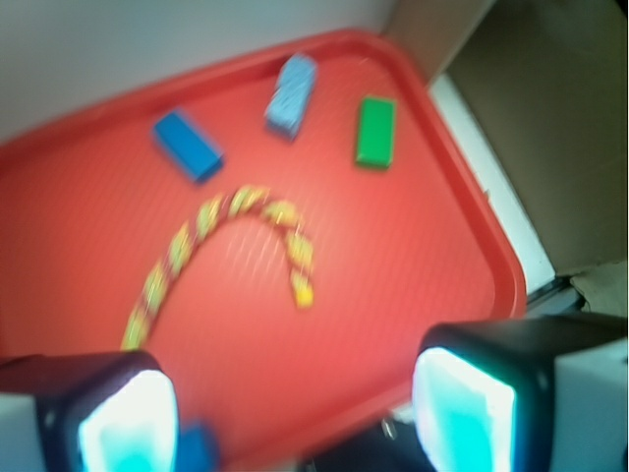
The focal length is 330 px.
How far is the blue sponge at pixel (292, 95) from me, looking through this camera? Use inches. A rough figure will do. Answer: Maybe 10 in.
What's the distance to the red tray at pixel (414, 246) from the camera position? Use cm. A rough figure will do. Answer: I'd estimate 27 cm.
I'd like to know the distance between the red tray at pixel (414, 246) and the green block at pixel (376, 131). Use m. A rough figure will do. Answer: approx 0.10 m
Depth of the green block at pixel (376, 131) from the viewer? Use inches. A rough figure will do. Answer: It's roughly 11 in from the lens.
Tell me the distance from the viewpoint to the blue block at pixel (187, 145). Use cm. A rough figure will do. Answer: That's 26 cm.
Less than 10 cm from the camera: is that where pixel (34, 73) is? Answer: nope
